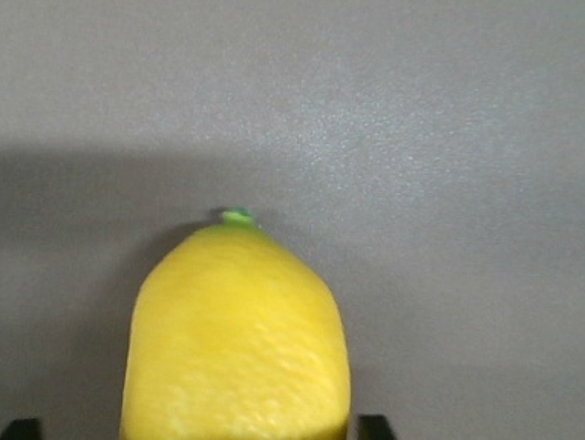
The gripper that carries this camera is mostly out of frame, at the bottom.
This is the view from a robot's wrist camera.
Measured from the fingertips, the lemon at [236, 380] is 4 cm away.
